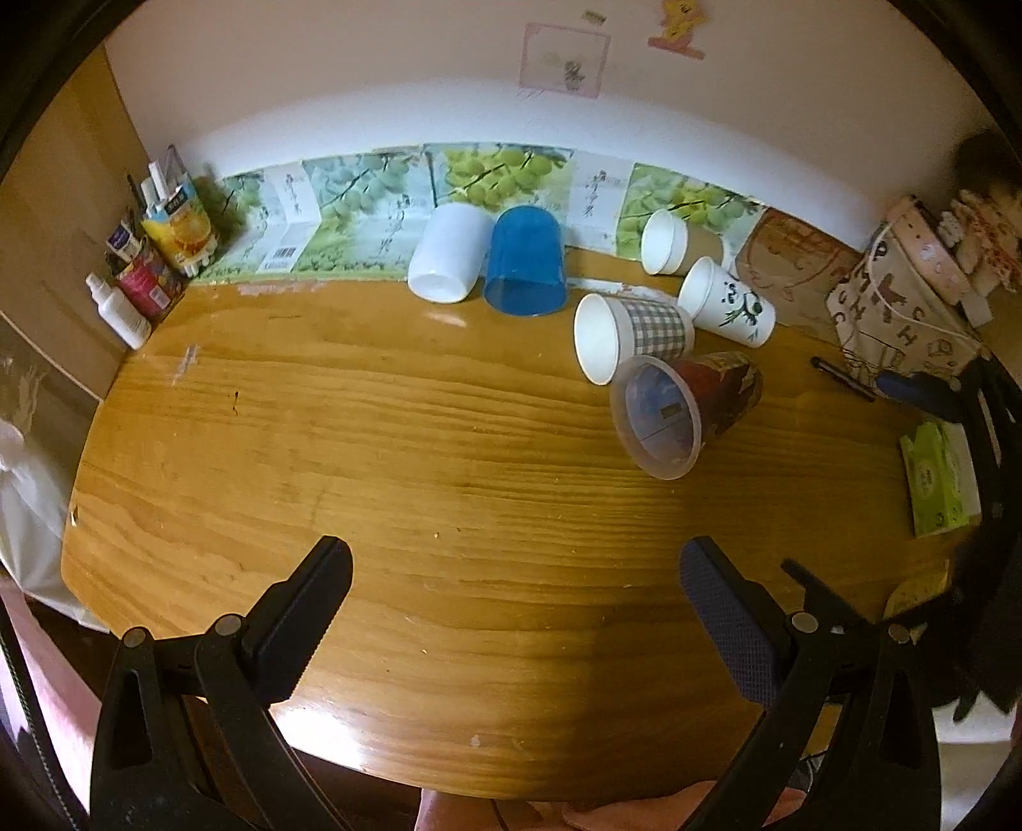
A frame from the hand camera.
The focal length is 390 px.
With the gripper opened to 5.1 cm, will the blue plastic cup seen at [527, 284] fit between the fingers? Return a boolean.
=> False
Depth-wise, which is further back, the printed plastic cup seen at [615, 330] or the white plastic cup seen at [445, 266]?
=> The white plastic cup
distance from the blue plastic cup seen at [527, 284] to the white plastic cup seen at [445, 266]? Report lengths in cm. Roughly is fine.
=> 7 cm
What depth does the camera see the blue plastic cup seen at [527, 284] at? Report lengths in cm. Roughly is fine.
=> 32 cm
